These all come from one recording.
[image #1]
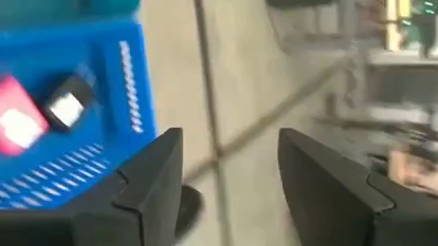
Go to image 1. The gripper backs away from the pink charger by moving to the right.
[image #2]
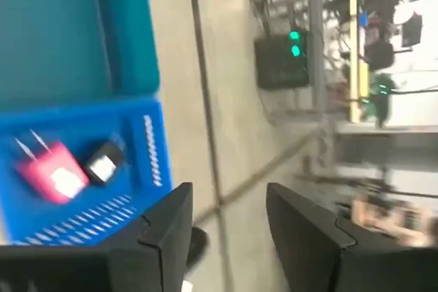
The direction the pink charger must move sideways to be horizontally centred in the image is right.
